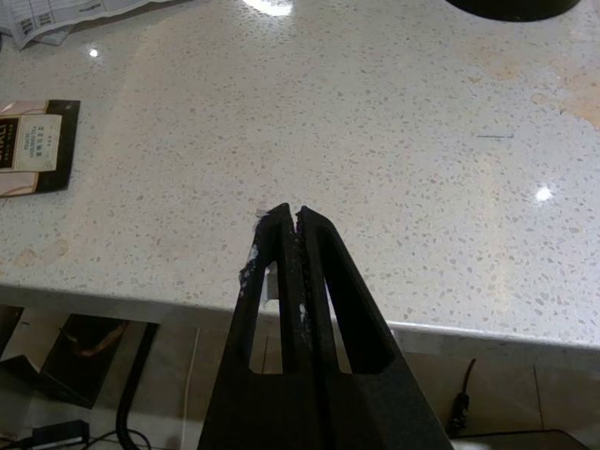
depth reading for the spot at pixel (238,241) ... 31.9 centimetres
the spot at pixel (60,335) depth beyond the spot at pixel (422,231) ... 65.2 centimetres
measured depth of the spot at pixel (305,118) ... 37.9 centimetres
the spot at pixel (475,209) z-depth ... 33.6 centimetres
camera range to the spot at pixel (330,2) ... 46.1 centimetres
